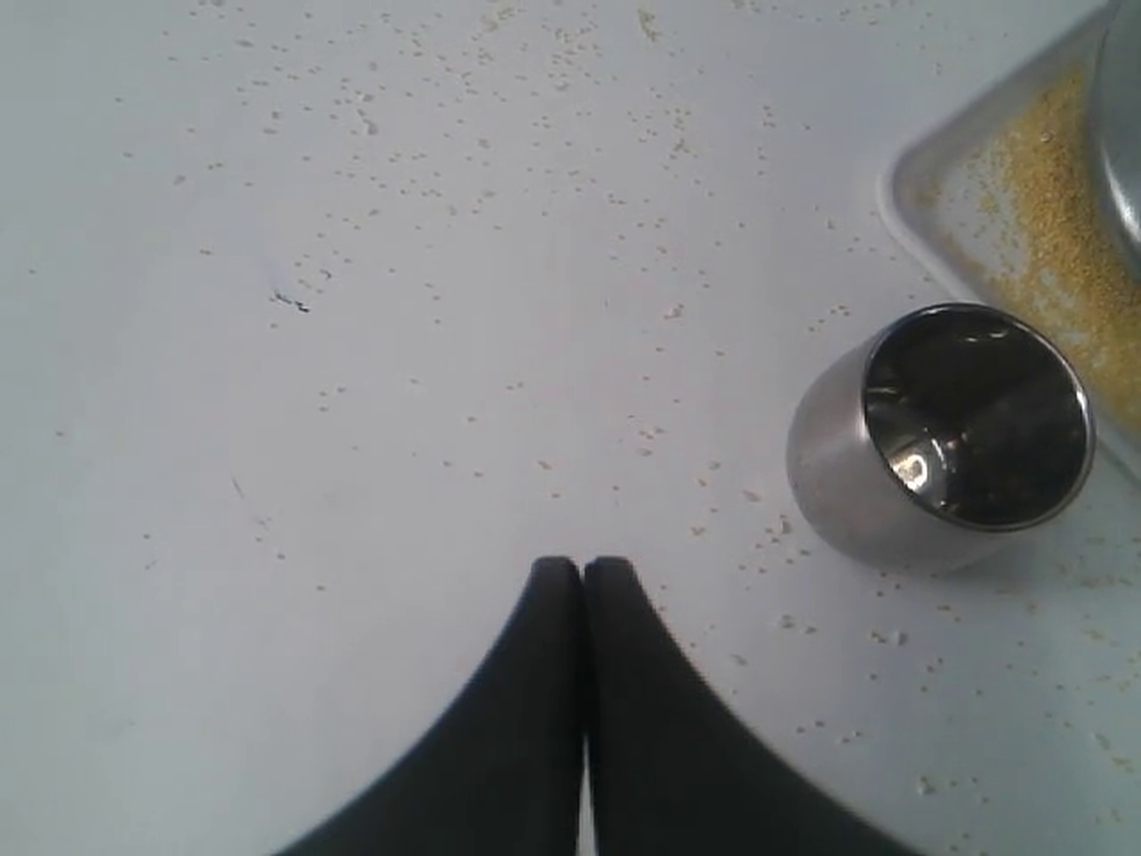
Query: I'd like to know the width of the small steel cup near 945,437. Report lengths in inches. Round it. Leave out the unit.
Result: 4
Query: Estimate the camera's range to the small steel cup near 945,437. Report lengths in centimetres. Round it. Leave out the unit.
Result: 31
